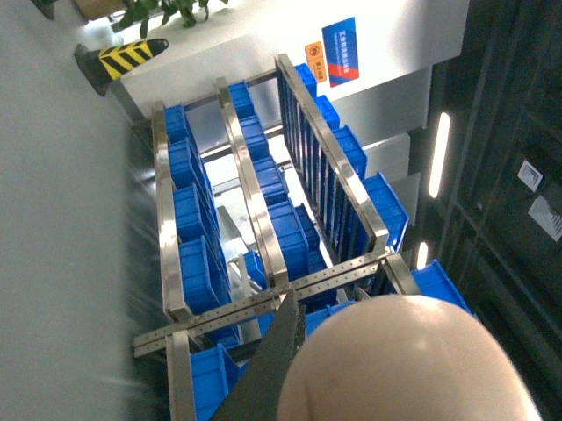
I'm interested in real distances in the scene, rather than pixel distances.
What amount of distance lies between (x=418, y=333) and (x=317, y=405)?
0.083 ft

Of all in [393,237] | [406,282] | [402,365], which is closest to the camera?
[402,365]

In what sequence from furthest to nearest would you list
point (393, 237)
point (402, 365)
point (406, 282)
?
point (393, 237) > point (406, 282) > point (402, 365)

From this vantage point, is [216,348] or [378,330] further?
[216,348]

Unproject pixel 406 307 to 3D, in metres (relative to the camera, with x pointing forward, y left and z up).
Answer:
(0.080, -0.026, -0.020)

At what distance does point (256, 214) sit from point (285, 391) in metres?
1.960

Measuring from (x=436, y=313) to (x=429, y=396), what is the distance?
2.0 cm

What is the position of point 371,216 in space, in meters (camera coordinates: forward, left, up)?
(1.840, -0.422, 0.018)

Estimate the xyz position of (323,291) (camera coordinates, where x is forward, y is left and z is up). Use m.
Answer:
(1.815, -0.174, -0.369)

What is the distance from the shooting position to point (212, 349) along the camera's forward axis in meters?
1.670

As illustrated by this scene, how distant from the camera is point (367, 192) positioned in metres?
2.020

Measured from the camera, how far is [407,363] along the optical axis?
0.223ft

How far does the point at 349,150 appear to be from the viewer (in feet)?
7.442

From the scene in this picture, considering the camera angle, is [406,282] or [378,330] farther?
[406,282]

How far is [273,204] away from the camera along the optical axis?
2.170m

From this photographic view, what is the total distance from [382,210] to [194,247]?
1081mm

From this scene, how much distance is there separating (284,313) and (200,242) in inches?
79.76

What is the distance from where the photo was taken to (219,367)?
1608 mm

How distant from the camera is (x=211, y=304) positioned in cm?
198.1

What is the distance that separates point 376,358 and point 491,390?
2.1 centimetres

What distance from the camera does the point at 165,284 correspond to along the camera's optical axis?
186.9 centimetres

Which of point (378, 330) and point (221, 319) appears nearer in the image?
point (378, 330)

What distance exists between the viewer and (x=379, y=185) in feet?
6.599
